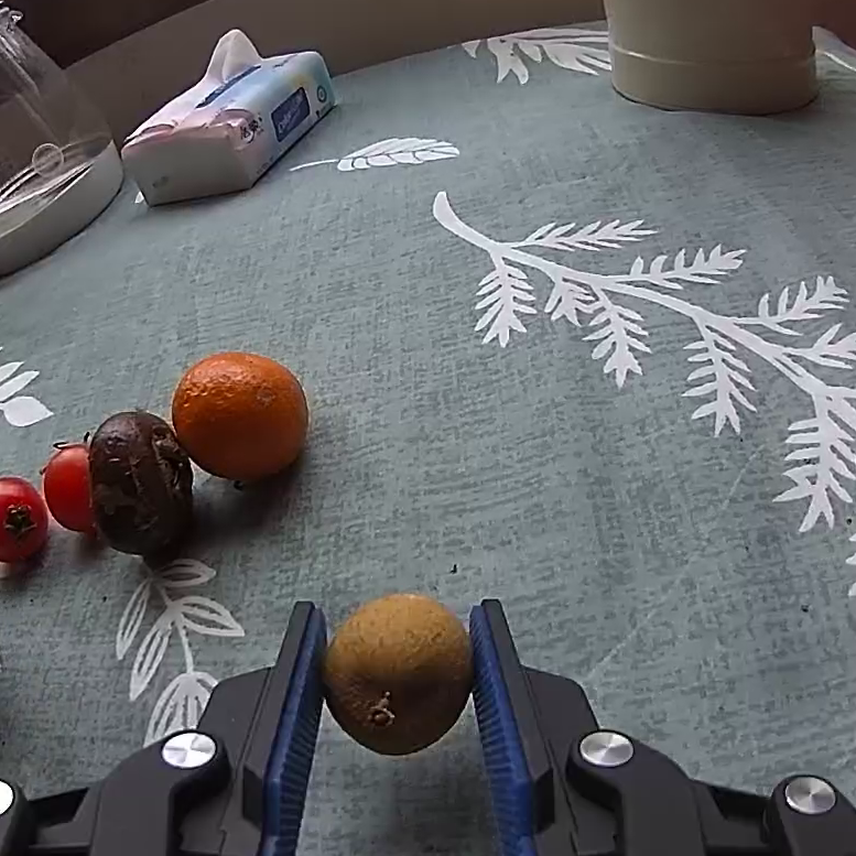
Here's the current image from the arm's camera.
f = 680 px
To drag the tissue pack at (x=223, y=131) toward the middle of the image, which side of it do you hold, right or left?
right

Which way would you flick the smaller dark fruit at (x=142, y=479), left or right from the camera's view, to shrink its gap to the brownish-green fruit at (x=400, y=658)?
right

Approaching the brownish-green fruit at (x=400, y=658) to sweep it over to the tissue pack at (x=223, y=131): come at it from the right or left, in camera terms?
right

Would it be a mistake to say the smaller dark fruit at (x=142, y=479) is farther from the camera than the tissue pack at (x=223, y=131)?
yes

